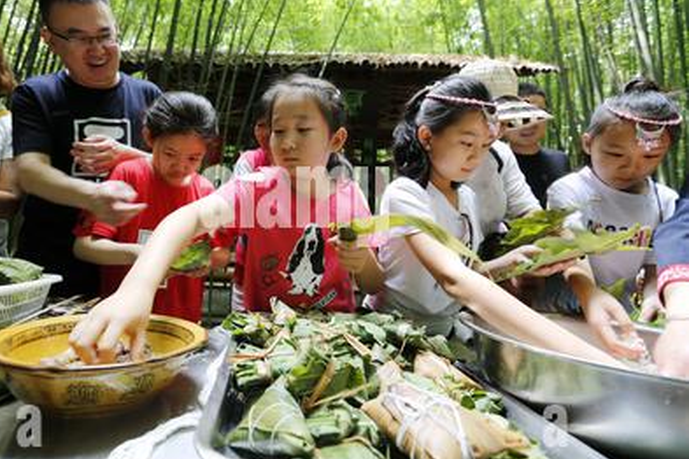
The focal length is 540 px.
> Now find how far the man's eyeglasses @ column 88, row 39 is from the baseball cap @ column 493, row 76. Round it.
About 0.89 m
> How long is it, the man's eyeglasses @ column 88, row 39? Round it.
About 0.13 m
